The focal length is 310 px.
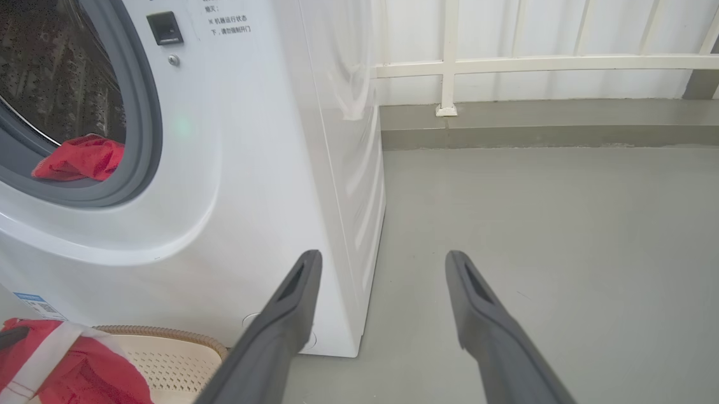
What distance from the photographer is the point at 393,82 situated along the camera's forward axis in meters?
1.200

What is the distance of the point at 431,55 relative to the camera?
3.690ft

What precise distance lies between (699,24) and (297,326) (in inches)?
62.26

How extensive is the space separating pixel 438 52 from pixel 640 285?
36.33 inches

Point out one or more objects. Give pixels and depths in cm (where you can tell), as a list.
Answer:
- perforated steel drum (36, 62): 52.6 cm
- grey kerb (570, 130): 96.9 cm
- white railing (539, 62): 103.8 cm
- grey rubber ring (142, 108)

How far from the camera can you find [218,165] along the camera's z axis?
30.0 cm

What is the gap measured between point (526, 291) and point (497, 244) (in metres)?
0.136

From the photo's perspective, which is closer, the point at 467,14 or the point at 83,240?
the point at 83,240

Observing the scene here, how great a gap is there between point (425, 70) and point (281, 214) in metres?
0.966

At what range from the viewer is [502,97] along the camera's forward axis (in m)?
1.198

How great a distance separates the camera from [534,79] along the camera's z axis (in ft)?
3.767

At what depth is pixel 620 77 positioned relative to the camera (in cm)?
109.8

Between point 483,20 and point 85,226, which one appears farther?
point 483,20

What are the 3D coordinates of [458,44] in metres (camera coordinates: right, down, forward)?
(0.339, -0.542, 1.112)

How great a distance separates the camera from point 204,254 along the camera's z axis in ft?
1.207

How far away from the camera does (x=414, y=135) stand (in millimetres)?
1078

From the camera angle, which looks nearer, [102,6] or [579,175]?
[102,6]

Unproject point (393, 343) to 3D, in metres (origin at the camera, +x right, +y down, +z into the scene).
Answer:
(0.055, 0.236, 0.499)
